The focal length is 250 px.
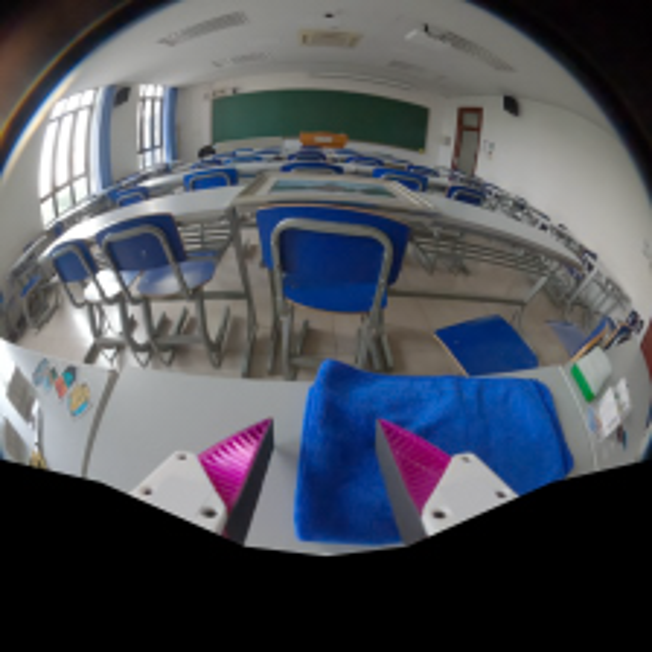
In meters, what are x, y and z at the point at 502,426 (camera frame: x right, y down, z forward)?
(0.167, 0.096, 0.184)

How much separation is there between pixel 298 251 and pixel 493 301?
54.76 inches

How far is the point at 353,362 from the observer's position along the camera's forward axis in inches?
49.62

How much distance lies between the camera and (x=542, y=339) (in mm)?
1586

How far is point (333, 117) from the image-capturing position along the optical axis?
15.109ft

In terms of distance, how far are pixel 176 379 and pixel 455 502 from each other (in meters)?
0.26

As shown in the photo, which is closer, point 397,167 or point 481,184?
point 397,167

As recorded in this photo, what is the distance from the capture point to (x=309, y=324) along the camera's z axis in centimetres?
143.8

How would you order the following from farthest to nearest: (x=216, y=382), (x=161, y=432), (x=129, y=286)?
(x=129, y=286)
(x=216, y=382)
(x=161, y=432)

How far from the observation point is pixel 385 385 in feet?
0.71

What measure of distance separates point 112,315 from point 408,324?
2.11 meters

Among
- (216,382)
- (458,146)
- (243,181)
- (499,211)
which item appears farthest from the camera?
(458,146)

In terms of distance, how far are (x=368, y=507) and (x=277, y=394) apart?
13.0cm

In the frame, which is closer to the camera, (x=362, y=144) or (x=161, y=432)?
(x=161, y=432)

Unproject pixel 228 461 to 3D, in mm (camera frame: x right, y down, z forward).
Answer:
(-44, 62, 97)

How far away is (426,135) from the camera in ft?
16.14

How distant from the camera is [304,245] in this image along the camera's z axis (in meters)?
0.63

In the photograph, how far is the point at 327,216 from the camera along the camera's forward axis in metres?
0.56

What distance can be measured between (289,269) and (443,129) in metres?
7.32

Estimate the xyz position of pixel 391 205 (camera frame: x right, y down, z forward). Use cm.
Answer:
(20.2, -37.2, 71.2)

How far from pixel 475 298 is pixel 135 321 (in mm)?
2236

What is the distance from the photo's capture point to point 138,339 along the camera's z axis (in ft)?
4.13

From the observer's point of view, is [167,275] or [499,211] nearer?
[167,275]
